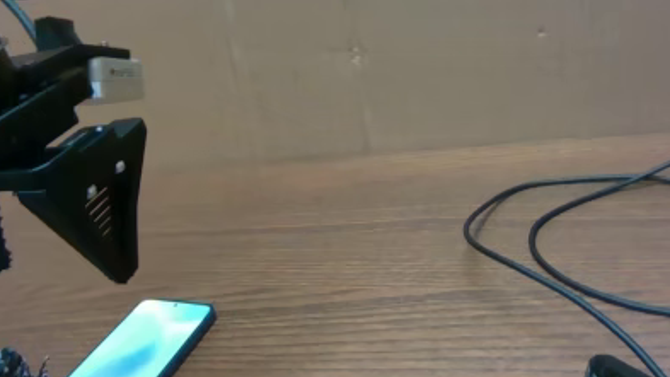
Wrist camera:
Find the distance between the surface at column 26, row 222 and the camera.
~0.671 metres
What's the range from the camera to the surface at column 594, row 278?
~0.384 metres
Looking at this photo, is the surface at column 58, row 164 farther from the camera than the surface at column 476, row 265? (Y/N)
N
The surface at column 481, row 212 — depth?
~0.487 metres
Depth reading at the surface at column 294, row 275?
~0.459 metres
